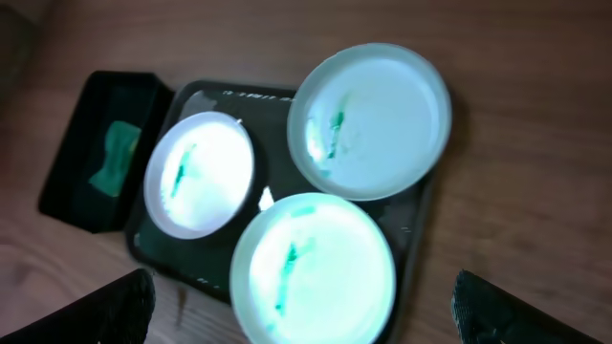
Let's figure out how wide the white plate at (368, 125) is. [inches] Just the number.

7.4

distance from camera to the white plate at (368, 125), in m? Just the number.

0.374

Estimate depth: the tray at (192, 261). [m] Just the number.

0.427

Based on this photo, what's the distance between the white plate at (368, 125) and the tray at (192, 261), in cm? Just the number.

29.7

